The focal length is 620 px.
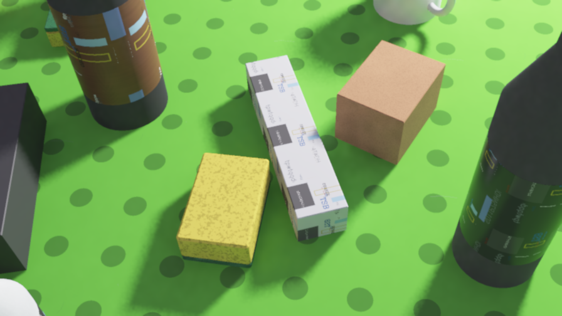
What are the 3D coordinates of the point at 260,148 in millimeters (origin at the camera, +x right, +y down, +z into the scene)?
(-22, -10, 656)

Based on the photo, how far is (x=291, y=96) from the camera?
2.128 feet

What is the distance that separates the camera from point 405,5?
2.479 feet

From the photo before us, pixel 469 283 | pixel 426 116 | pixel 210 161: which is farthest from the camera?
pixel 426 116

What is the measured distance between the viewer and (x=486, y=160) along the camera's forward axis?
46.0cm

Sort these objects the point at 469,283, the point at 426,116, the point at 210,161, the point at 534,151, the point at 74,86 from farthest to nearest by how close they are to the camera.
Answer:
the point at 74,86 > the point at 426,116 > the point at 210,161 > the point at 469,283 > the point at 534,151

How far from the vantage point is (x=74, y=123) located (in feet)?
2.26

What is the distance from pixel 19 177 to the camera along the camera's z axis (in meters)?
0.58

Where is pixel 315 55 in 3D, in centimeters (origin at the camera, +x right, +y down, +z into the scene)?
(4.1, -12.3, 74.6)

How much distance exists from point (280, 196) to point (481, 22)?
36.3 cm

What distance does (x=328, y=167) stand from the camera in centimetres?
58.6

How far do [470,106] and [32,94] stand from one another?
472 mm

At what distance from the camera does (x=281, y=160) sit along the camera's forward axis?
594 millimetres

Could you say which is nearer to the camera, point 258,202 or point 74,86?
point 258,202

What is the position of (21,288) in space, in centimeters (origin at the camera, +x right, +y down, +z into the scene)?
(-18.4, 9.2, 44.0)

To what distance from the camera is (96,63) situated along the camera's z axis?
603 millimetres

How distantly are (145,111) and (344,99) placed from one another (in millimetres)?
217

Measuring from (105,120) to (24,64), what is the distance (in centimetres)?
16.4

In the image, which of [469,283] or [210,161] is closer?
[469,283]

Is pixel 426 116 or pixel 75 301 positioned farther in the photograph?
pixel 426 116

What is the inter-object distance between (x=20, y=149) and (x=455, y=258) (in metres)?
0.42

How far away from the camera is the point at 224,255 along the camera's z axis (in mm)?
553

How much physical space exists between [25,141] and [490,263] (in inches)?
17.75
